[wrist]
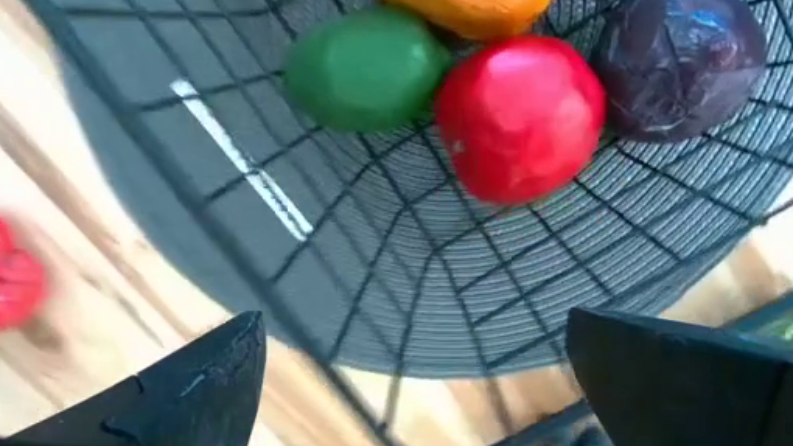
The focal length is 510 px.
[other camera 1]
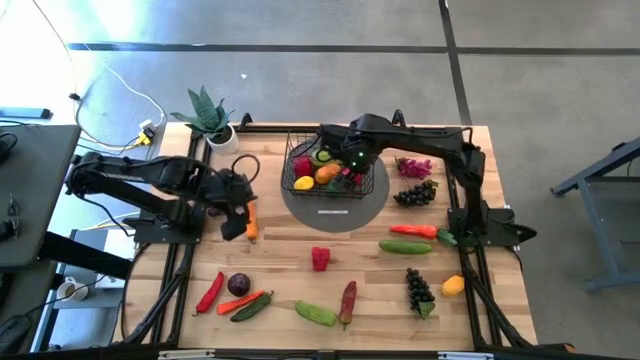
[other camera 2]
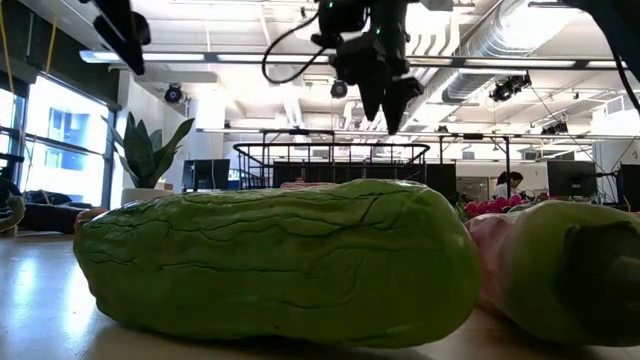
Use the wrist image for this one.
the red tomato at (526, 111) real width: 62 millimeters
